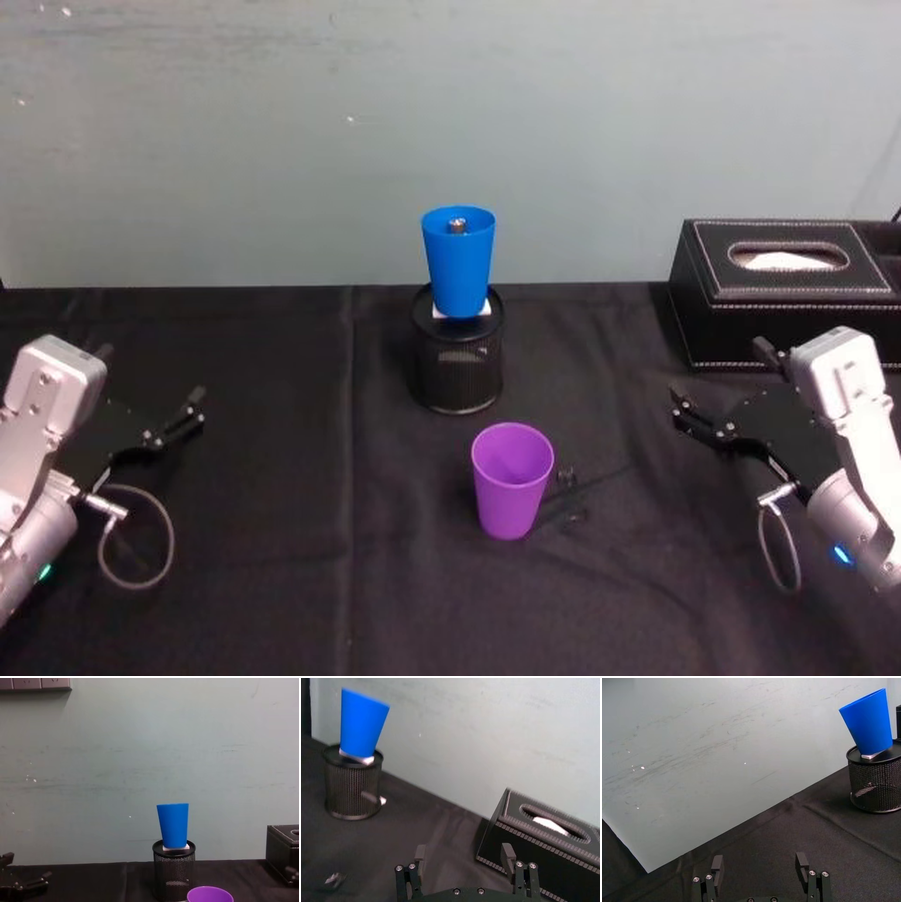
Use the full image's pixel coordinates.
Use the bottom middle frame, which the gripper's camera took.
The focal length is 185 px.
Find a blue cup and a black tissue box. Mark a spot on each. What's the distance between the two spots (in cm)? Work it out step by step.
Blue cup: pixel (362, 722), depth ≈ 24.0 cm
Black tissue box: pixel (544, 836), depth ≈ 25.1 cm
Difference across the image ≈ 28.9 cm
Depth difference = 25.1 - 24.0 = 1.1 cm
Total distance = √(difference across the image² + depth difference²) = √(28.9² + 1.1²) = 28.9 cm
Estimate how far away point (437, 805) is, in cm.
40.9
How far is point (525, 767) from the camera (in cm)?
64.7
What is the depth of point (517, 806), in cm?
30.5
